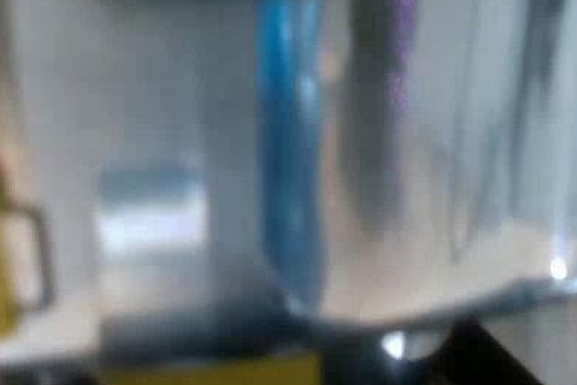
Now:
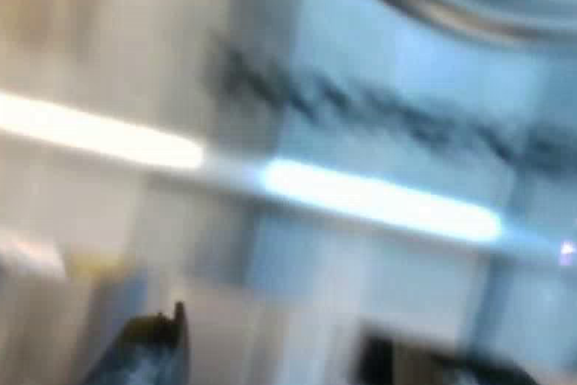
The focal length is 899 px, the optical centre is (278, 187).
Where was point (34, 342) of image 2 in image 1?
out of view
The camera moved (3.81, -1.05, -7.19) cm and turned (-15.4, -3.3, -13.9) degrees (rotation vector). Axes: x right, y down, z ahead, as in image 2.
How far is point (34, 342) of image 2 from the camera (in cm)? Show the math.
In image 1: out of view, so can't triangulate
Depth by eye ≈ 26.0 cm
